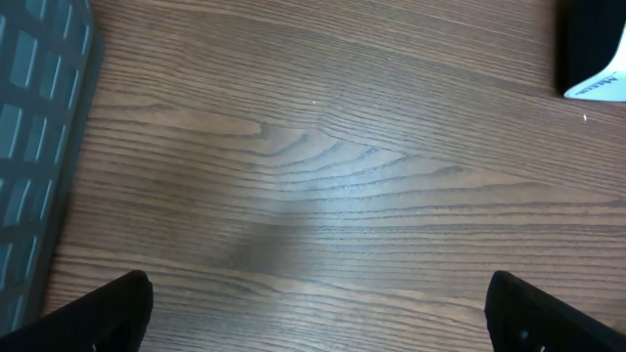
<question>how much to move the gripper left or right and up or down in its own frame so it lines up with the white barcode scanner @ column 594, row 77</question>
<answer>It's 24.0 cm right and 3.0 cm up in the gripper's frame.</answer>
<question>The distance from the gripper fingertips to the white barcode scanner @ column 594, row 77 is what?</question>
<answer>Distance is 32.1 cm.</answer>
